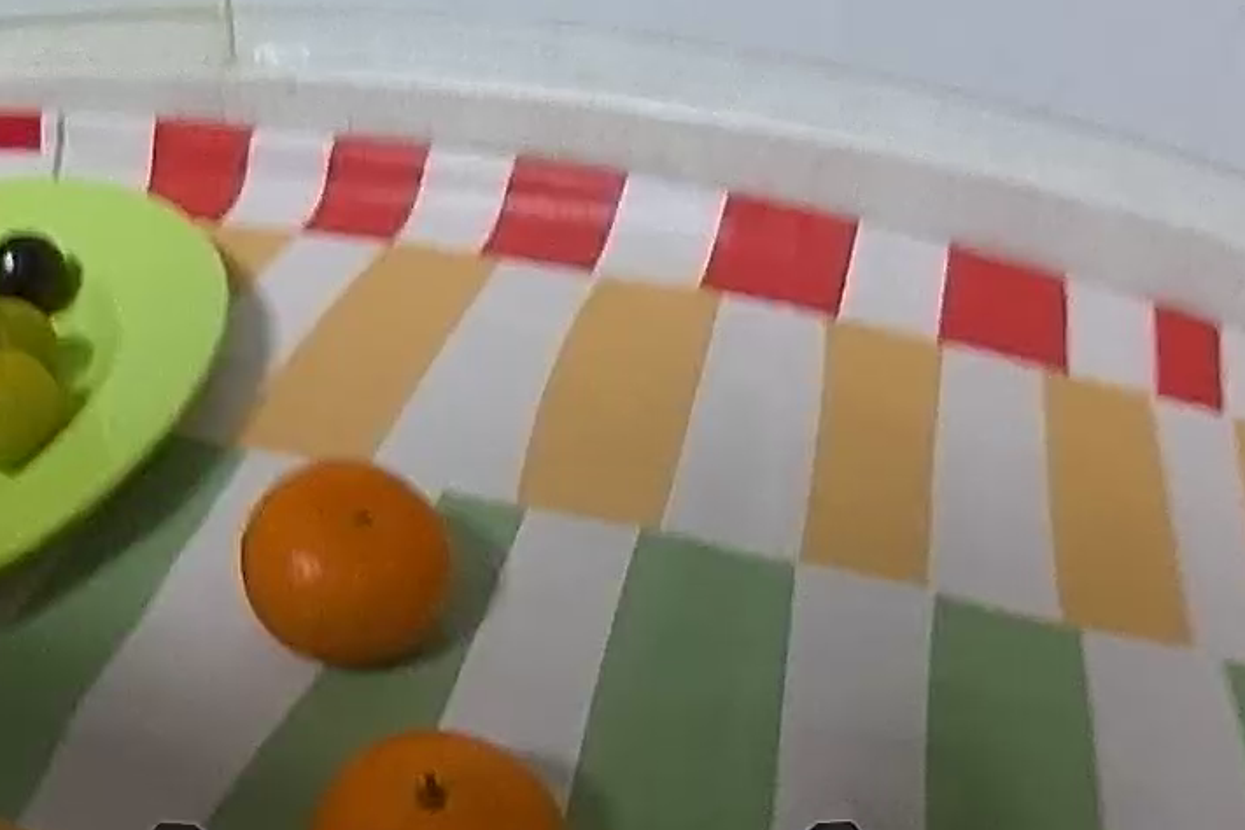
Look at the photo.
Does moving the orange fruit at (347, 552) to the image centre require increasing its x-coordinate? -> Yes.
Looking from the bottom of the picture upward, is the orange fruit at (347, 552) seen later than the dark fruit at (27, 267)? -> No.
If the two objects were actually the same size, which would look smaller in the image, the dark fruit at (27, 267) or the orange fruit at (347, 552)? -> The dark fruit.
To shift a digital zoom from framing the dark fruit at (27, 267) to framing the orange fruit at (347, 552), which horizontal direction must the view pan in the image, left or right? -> Right.
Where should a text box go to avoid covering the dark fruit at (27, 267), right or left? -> Right.
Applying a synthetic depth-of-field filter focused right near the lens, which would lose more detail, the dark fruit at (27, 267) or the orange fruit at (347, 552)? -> The dark fruit.
